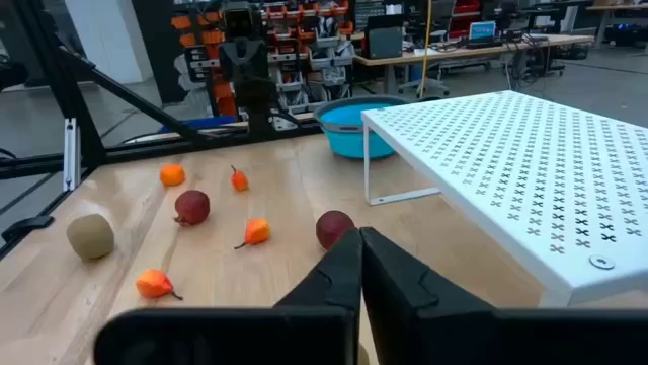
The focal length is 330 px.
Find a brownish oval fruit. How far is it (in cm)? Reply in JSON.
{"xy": [334, 222], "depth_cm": 38.3}
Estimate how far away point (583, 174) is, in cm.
23.8
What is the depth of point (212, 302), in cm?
34.1
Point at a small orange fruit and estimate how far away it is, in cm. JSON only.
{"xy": [172, 172], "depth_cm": 58.7}
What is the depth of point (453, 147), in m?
0.301
